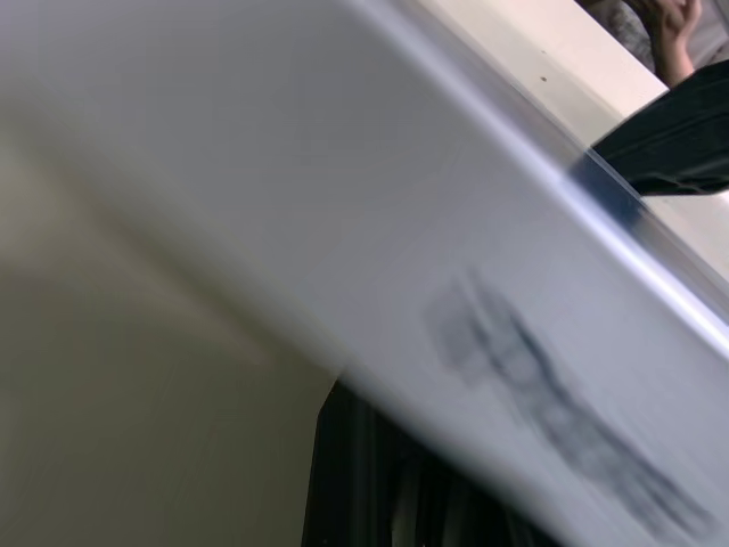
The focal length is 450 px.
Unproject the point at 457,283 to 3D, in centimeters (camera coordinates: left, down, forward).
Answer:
(-1.3, 0.1, 6.3)

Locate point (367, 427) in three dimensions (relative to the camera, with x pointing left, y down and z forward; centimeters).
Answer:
(-0.1, 2.1, 6.2)

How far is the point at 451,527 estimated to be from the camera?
0.062m

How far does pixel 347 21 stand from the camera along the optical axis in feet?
0.170

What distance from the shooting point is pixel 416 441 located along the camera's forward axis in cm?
6.3

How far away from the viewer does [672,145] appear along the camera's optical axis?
103mm

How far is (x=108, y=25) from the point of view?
0.180 ft

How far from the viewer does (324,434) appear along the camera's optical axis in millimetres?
64

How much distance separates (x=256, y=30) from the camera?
0.052 metres

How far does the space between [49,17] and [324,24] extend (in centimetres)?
3.6

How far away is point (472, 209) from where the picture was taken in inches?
2.43

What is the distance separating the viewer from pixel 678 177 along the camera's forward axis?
0.337ft

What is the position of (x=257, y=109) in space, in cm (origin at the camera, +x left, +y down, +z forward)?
(1.2, -2.0, 5.3)
